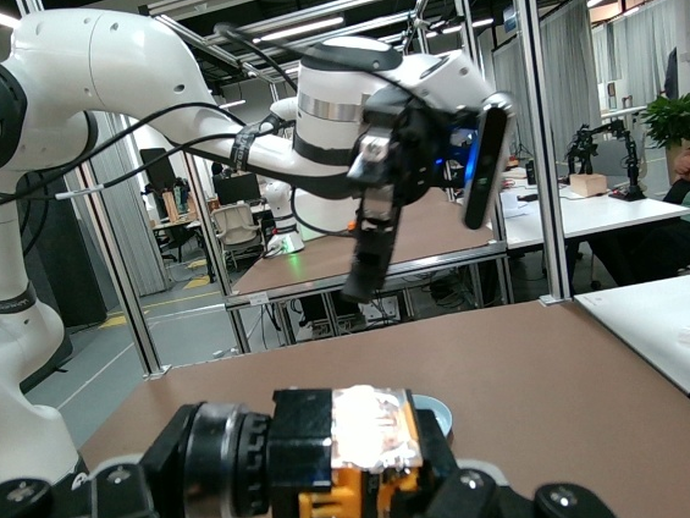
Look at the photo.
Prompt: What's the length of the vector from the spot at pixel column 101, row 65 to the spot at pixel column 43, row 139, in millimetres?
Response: 122 millimetres.

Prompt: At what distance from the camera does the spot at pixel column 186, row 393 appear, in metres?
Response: 1.179 metres.

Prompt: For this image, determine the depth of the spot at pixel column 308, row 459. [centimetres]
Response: 12.0 centimetres.

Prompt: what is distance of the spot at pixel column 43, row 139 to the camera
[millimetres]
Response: 499 millimetres.

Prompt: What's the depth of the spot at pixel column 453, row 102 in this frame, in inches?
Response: 13.5 inches.

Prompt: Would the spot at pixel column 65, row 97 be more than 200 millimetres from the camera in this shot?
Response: Yes.

